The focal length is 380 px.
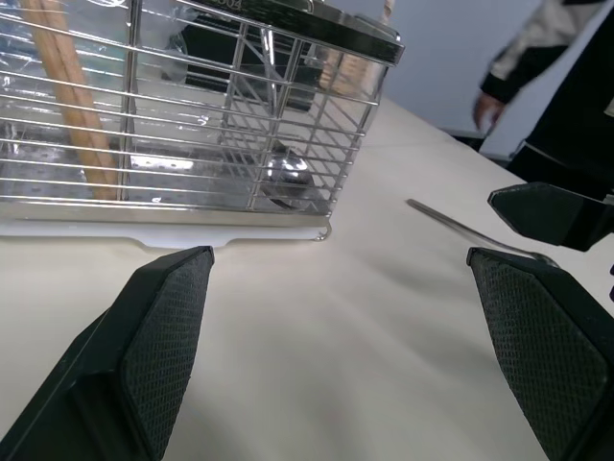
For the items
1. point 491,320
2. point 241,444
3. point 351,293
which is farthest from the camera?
point 351,293

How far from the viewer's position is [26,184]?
0.198 meters

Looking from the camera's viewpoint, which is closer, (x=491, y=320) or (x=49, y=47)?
(x=491, y=320)

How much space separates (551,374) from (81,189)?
0.224m

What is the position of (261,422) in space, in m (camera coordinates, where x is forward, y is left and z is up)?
(0.155, 0.018, -0.079)

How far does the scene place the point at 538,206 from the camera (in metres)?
0.181

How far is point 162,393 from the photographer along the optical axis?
0.227 ft

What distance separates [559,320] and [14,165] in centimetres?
23.8

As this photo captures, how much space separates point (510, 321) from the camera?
83mm

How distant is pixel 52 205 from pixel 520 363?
22.2cm

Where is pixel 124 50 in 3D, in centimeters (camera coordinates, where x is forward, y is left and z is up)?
(16.7, 8.0, 8.0)

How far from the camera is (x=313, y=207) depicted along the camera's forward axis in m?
0.268

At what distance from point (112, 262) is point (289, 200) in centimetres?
11.6

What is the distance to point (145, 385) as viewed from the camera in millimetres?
63

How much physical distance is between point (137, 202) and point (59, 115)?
59mm

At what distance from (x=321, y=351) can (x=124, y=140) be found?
0.499 feet

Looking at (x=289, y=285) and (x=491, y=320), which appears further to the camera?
(x=289, y=285)

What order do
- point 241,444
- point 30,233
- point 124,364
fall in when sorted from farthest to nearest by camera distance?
point 30,233 > point 241,444 > point 124,364

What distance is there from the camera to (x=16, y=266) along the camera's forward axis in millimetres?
182

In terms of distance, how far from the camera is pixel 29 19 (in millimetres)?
172

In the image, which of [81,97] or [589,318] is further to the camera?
[81,97]

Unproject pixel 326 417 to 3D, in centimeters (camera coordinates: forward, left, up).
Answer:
(16.7, -0.9, -8.2)

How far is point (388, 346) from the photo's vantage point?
0.217m
